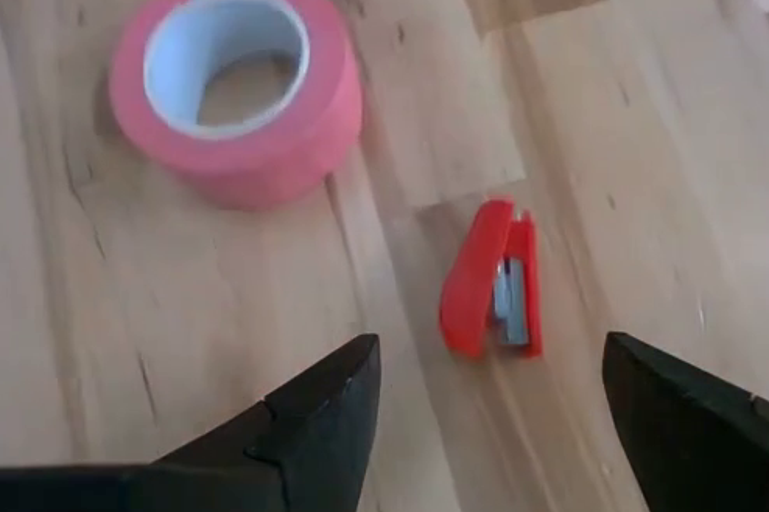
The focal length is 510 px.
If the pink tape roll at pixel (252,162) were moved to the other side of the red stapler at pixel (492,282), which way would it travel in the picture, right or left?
right
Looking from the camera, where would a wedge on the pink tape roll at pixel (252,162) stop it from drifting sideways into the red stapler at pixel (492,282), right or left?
right
